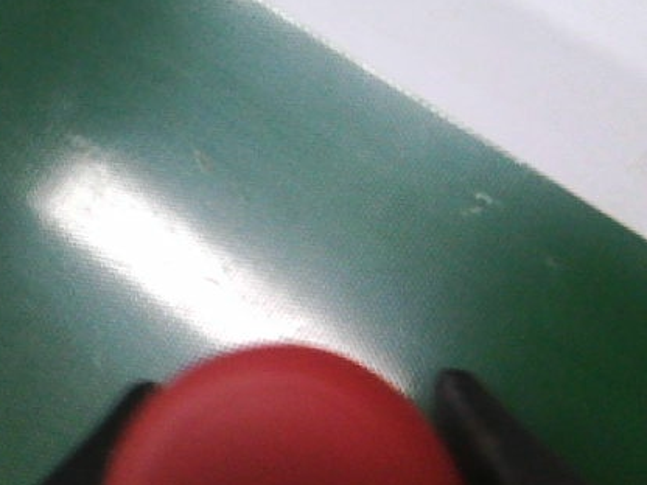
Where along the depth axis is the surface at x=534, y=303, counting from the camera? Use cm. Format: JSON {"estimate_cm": 15.4}
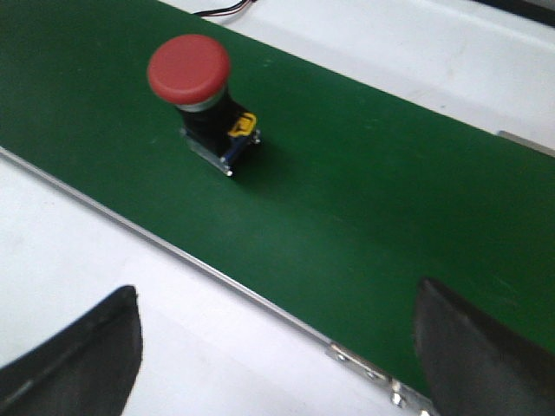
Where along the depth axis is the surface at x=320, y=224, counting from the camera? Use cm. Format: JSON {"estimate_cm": 23.6}
